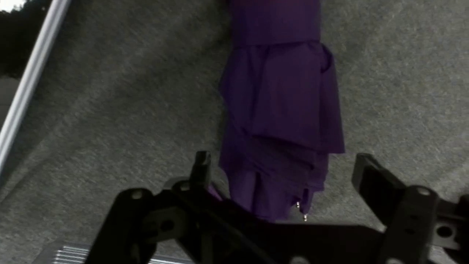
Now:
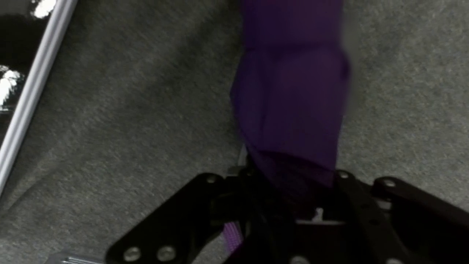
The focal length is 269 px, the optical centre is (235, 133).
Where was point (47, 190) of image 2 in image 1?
[39, 182]
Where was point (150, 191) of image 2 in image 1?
[139, 178]
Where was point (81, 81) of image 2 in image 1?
[74, 74]
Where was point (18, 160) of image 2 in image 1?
[10, 152]
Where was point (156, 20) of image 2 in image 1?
[146, 17]
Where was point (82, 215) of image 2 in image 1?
[76, 204]
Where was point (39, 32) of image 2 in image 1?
[33, 27]
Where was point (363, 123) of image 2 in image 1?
hidden
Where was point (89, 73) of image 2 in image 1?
[81, 67]
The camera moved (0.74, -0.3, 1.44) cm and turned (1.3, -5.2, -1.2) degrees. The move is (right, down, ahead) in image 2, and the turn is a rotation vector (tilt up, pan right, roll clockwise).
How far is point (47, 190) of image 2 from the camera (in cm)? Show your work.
In image 1: (39, 182)
Lens distortion: small
Without the rotation = (39, 182) rotated by (-1.3, 5.2, 1.2) degrees = (72, 182)
Disparity in x = 72 - 47 = 25 px
Pixels from centre = 72 - 235 = -163 px
Depth = (focal length × move right - pixels from centre × move ahead) / disparity = (269 × 0.74 - (-163) × 1.44) / 25 = (199.06 - (-234.72)) / 25 = 433.78 / 25 = 17.4 cm
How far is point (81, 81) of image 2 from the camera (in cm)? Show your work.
In image 1: (74, 74)
Lens distortion: small
Without the rotation = (74, 74) rotated by (-1.3, 5.2, 1.2) degrees = (107, 80)
Disparity in x = 107 - 81 = 26 px
Pixels from centre = 107 - 235 = -128 px
Depth = (focal length × move right - pixels from centre × move ahead) / disparity = (269 × 0.74 - (-128) × 1.44) / 26 = (199.06 - (-184.32)) / 26 = 383.38 / 26 = 14.7 cm
